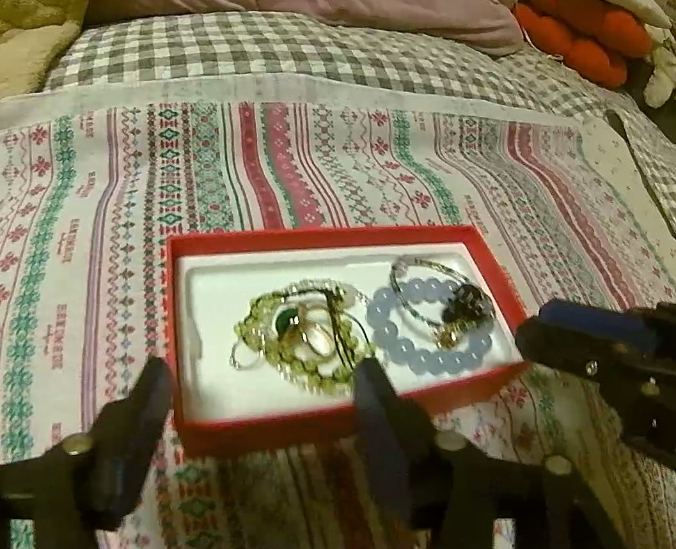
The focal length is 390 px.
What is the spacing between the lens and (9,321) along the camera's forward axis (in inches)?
6.47

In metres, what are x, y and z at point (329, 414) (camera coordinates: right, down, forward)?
(-0.002, 0.052, 0.141)

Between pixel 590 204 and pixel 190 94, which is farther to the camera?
pixel 590 204

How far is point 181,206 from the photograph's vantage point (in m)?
0.248

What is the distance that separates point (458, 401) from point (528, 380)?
76mm

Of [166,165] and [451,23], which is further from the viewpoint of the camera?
[451,23]

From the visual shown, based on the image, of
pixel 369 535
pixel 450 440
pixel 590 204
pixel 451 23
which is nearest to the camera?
pixel 450 440

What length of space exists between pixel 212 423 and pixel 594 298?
1.081ft

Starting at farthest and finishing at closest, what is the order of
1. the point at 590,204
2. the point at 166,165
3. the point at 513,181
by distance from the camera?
the point at 590,204
the point at 513,181
the point at 166,165

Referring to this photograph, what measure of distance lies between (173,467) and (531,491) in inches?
5.97

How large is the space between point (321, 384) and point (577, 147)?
1.693 feet

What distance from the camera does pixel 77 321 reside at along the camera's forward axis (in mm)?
179

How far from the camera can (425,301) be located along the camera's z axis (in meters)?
0.204

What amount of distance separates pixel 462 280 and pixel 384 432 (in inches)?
6.03

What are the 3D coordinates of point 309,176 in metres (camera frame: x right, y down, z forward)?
(-0.022, -0.079, 0.313)

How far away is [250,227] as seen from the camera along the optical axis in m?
0.253

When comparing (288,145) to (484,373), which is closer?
(484,373)

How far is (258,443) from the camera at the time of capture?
155mm

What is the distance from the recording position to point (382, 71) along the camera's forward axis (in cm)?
39.7

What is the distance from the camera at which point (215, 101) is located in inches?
11.92

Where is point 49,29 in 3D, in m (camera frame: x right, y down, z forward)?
(-0.324, -0.299, 0.305)

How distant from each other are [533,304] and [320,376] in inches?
7.77

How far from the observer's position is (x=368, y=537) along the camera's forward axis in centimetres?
15.8
